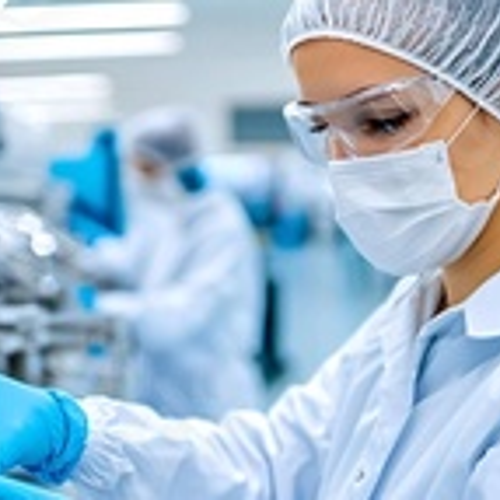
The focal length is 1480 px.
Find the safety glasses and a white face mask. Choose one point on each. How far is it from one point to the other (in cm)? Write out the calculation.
Safety glasses: pixel (368, 120), depth ≈ 119.1 cm
White face mask: pixel (410, 208), depth ≈ 119.1 cm
Difference in the image plane ≈ 7.8 cm
Depth difference = 119.1 - 119.1 = 0.0 cm
Total distance = √(difference in the image plane² + depth difference²) = √(7.8² + 0.0²) = 7.8 cm
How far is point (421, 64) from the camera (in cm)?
117.4
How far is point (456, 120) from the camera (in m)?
1.190
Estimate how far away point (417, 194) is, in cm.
118.1
